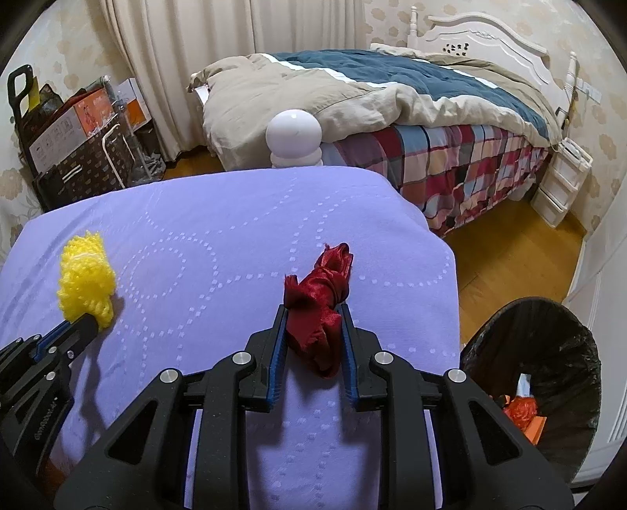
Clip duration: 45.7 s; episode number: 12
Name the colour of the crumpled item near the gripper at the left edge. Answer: Yellow
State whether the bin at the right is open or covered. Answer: Open
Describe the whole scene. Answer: A black gripper holds a crumpled dark red cloth above a surface covered in purple fabric, with a second gripper and a crumpled yellow item at the left. Behind it is a bedroom with a white-framed bed, beige curtains and a wooden floor. A bin lined with a black bag stands at the right.
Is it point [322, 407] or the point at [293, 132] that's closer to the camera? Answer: point [322, 407]
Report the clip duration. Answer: 45.7 s
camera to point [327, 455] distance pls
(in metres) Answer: 0.079 m
